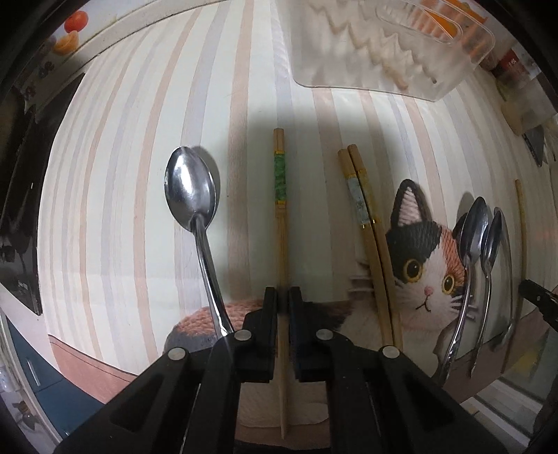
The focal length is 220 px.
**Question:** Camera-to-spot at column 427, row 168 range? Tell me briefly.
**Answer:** 5.2 inches from the camera.

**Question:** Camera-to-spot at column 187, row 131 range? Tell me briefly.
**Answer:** 5.5 inches from the camera.

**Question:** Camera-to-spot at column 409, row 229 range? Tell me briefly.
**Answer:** 5.1 inches from the camera.

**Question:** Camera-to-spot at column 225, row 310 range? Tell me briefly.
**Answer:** 5.1 inches from the camera.

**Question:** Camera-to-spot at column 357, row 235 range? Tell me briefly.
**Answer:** 5.1 inches from the camera.

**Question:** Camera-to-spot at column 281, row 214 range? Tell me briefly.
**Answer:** 5.2 inches from the camera.

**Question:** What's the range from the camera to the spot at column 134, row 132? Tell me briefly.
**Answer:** Looks like 5.6 inches.

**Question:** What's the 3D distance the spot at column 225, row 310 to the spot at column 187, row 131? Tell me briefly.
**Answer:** The distance is about 5.3 inches.

